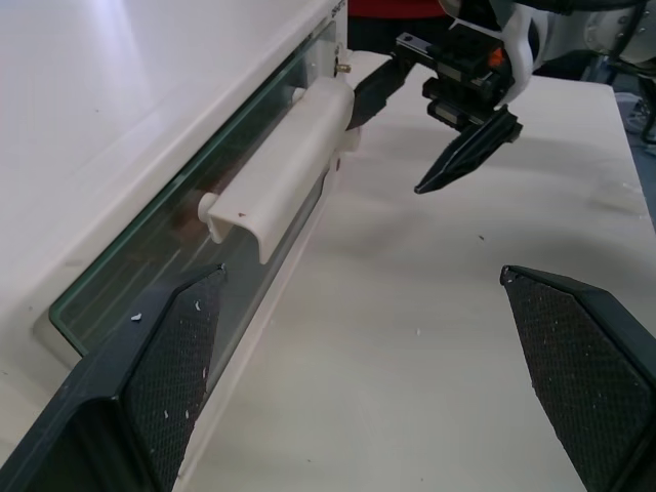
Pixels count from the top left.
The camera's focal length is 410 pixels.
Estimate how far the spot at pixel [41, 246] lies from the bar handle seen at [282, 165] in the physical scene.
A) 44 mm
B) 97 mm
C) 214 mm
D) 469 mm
B
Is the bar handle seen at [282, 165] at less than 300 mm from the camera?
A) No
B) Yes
B
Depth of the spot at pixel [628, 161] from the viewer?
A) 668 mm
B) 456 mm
B
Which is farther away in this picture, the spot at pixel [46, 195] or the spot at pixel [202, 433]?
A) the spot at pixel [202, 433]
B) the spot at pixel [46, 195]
A
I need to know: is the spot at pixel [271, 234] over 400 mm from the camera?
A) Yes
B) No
B
